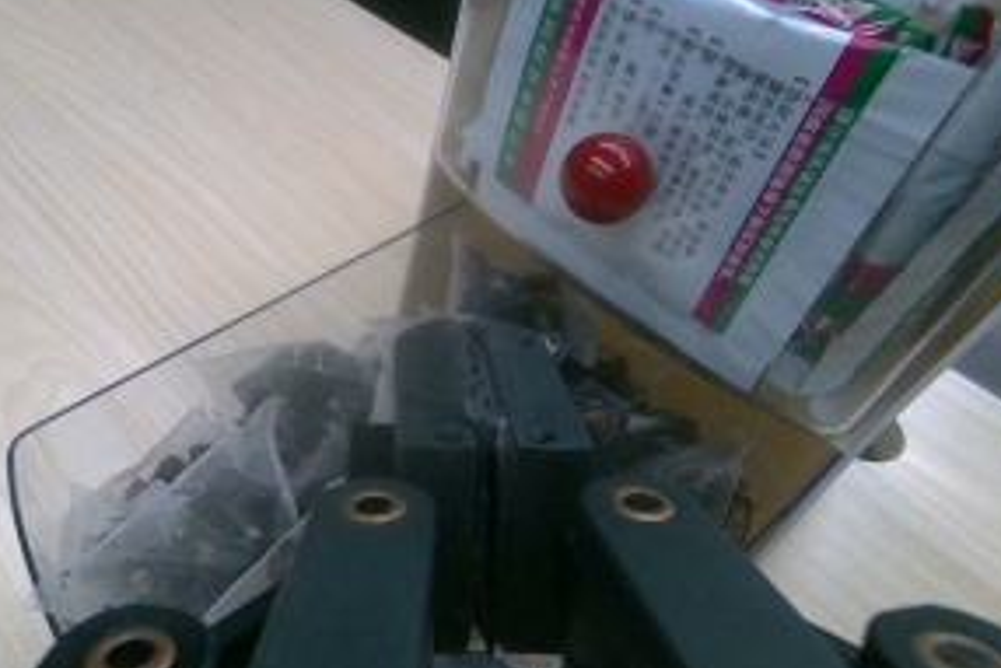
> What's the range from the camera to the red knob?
0.141 m
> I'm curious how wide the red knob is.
0.017 m
